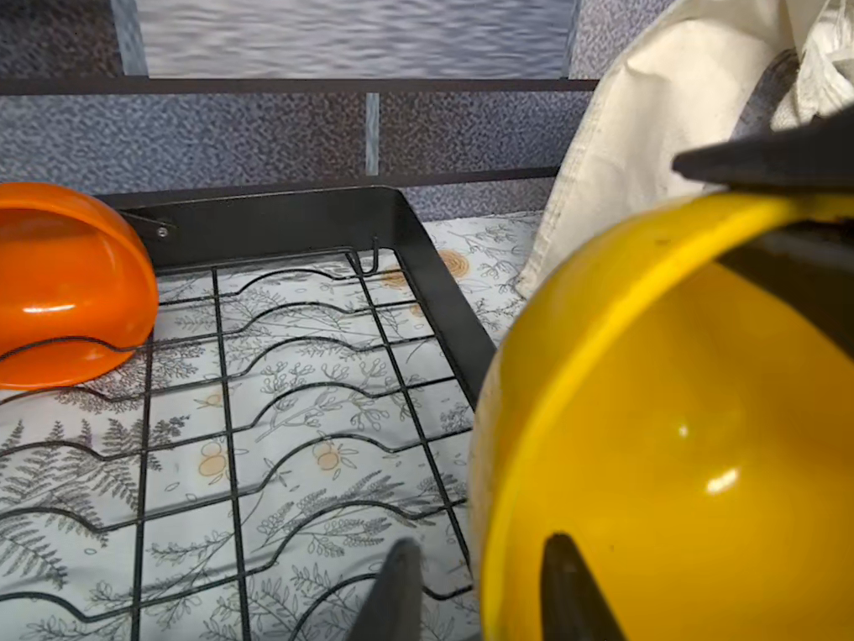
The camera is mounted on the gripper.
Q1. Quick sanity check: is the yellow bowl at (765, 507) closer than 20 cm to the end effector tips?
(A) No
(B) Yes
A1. B

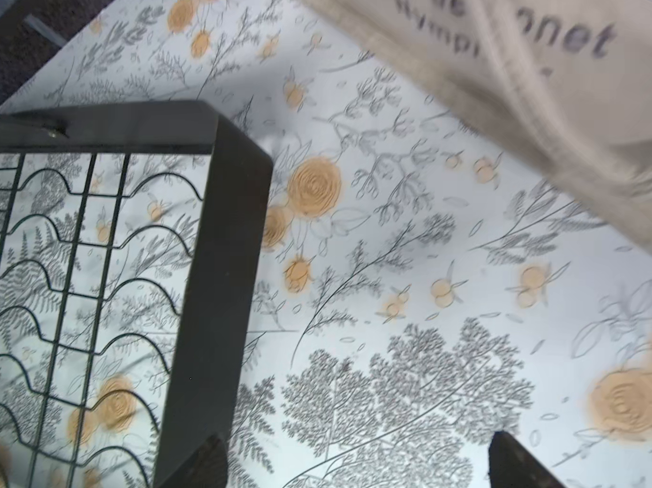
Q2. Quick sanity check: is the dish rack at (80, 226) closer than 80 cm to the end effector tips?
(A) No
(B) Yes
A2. B

